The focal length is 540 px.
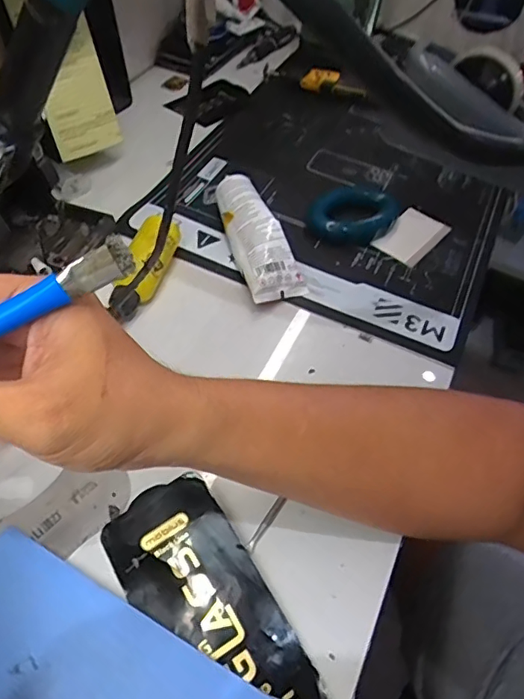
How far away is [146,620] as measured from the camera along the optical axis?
306 mm

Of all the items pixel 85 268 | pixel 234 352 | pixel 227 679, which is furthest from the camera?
pixel 234 352

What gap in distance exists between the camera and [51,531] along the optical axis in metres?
0.34

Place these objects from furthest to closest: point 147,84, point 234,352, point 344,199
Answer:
point 147,84 > point 344,199 > point 234,352

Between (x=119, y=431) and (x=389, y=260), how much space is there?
14.53 inches

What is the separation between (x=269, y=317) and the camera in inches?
18.34

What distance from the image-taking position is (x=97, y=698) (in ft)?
0.92

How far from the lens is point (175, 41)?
740 mm

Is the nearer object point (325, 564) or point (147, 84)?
point (325, 564)

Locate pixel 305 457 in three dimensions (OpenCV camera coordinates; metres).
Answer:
(0.023, 0.058, 0.286)

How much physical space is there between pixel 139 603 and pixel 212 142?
49.9 centimetres

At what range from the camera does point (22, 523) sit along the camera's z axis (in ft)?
1.11

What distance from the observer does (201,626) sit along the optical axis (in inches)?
12.33

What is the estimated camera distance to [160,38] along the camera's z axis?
28.68 inches

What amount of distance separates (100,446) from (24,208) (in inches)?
13.88

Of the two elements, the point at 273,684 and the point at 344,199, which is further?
the point at 344,199

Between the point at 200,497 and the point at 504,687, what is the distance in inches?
12.98

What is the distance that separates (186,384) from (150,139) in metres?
0.43

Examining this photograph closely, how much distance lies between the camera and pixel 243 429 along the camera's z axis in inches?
10.58

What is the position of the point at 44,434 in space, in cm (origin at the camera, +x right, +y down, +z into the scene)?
(-8.5, 3.3, 20.9)

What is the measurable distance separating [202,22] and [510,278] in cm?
129.3

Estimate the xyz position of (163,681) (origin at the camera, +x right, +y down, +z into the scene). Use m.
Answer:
(-0.053, 0.179, 0.288)

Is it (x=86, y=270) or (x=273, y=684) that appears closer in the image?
(x=86, y=270)
